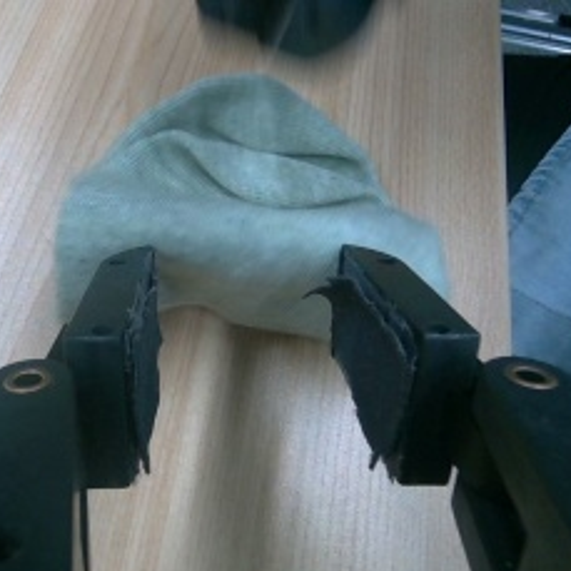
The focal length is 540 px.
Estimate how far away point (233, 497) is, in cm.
13.0
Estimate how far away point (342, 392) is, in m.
0.140
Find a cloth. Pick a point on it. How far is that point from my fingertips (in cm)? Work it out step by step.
Where the fingertips would meet: pixel (255, 335), depth ≈ 11.4 cm
Cloth: pixel (233, 180), depth ≈ 12.6 cm
Ahead = object depth - fingertip depth = 12.6 - 11.4 = 1.2 cm
Right of the fingertips ≈ -0.4 cm
Down from the fingertips ≈ -3.5 cm
Straight-line distance = sqrt(ahead^2 + right^2 + down^2) = sqrt(1.2^2 + (-0.4)^2 + (-3.5)^2) = 3.7 cm
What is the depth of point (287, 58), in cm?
17.8
